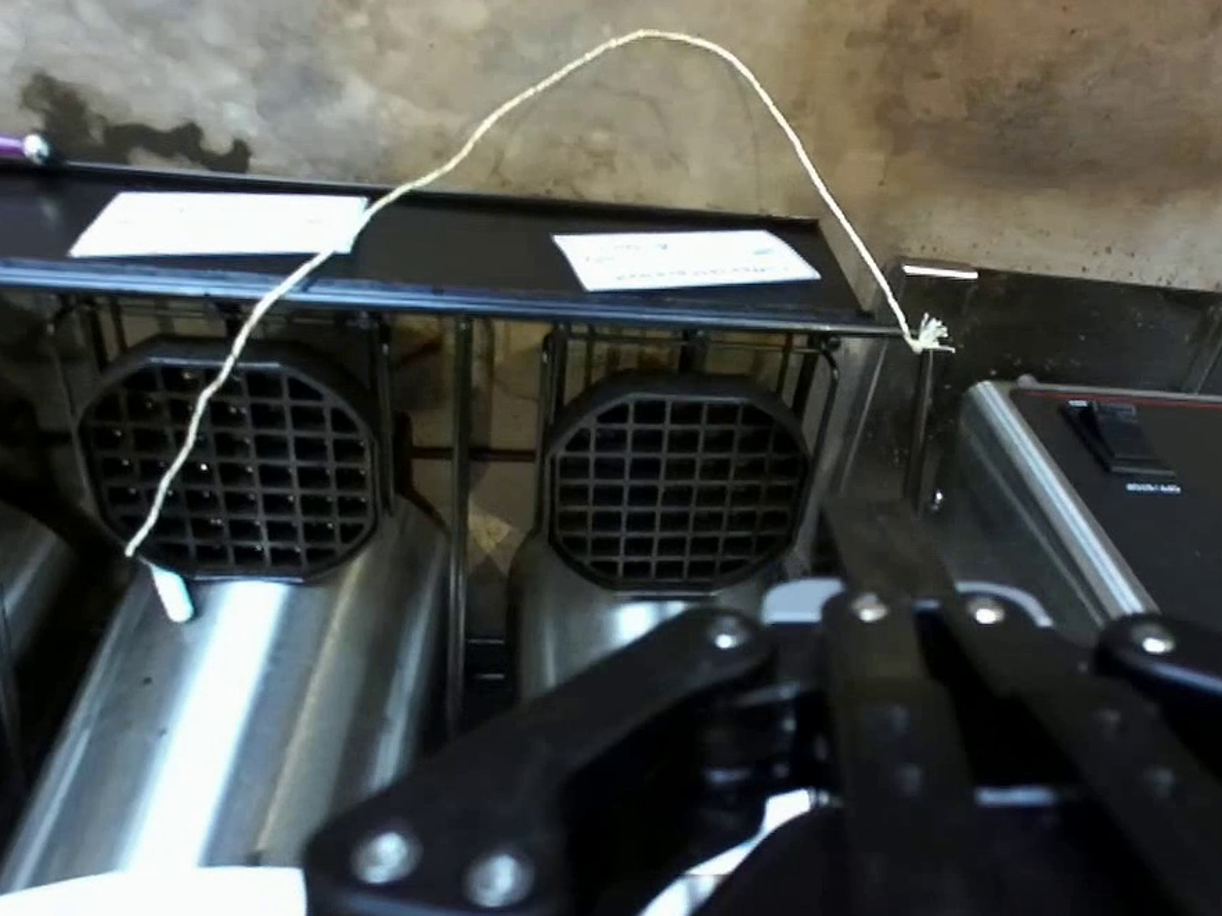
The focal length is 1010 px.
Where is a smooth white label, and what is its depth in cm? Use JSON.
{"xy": [624, 262], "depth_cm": 39.3}
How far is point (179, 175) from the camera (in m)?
0.416
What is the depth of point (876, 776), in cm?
9.3
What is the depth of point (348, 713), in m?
0.384
